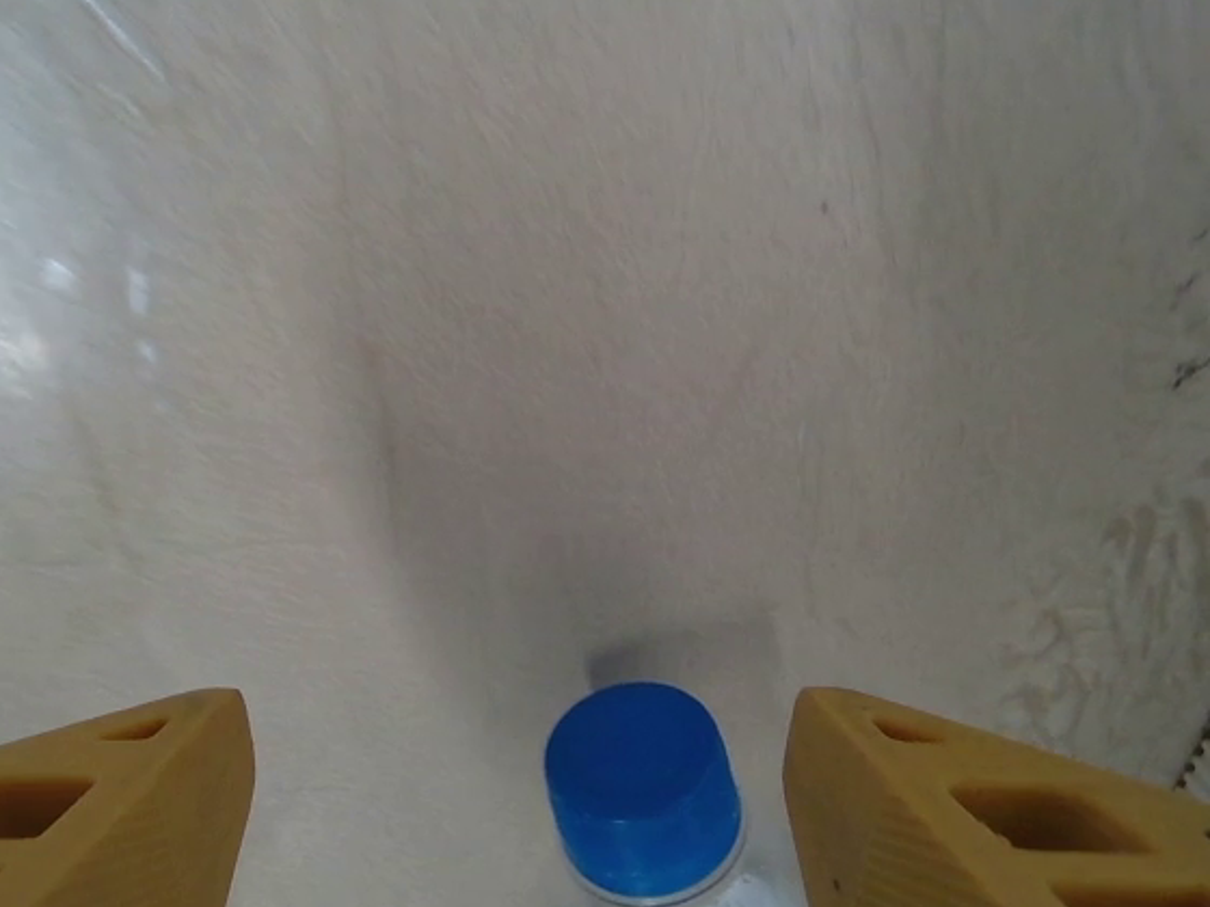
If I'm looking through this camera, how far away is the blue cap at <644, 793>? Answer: Around 13.1 cm
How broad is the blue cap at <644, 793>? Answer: Around 2.9 cm
